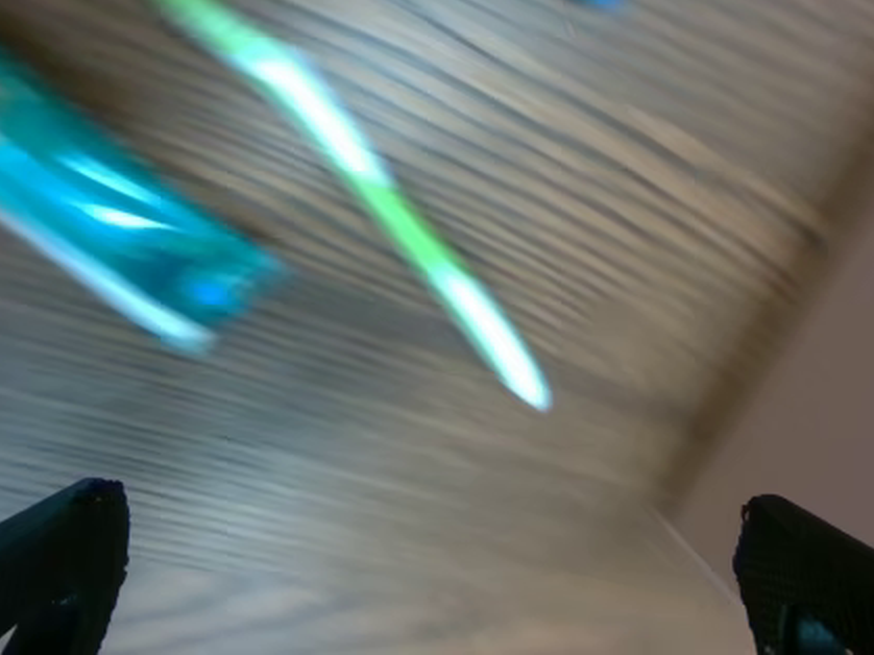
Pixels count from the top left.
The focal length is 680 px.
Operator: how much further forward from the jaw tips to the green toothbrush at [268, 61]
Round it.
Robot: About 8 cm, forward only.
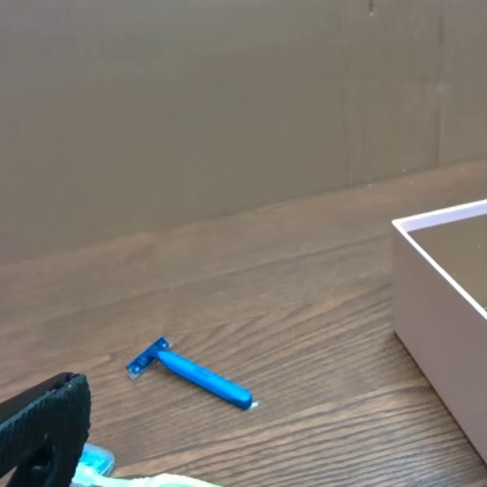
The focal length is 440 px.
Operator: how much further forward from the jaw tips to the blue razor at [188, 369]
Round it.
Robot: About 19 cm, forward only.
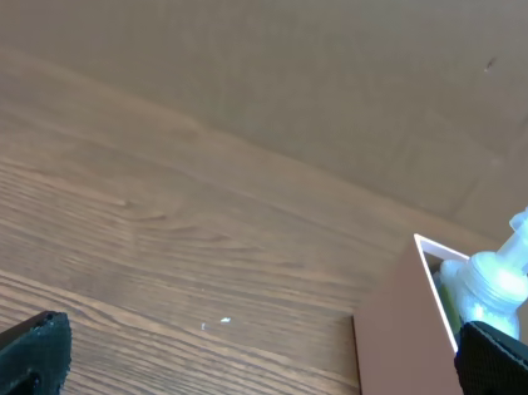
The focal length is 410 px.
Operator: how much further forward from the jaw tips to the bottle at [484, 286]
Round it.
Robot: About 15 cm, forward only.
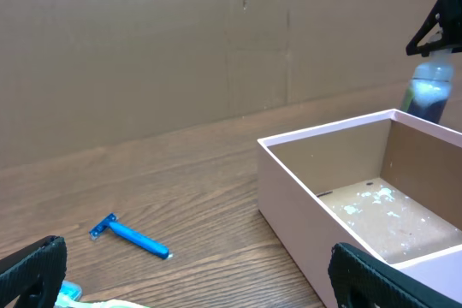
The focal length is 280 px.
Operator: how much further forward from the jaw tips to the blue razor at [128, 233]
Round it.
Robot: About 19 cm, forward only.
